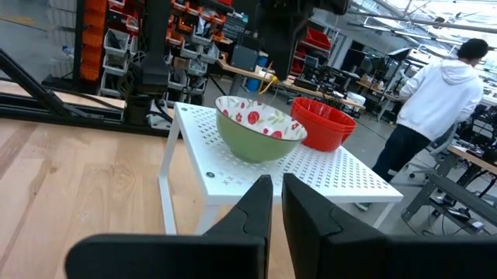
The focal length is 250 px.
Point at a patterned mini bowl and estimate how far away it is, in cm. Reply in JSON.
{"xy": [251, 139], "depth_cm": 28.2}
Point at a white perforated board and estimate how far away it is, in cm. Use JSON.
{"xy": [331, 171], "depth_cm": 37.9}
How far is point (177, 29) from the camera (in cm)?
200.3
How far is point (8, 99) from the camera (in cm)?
50.7
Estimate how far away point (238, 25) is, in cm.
229.3
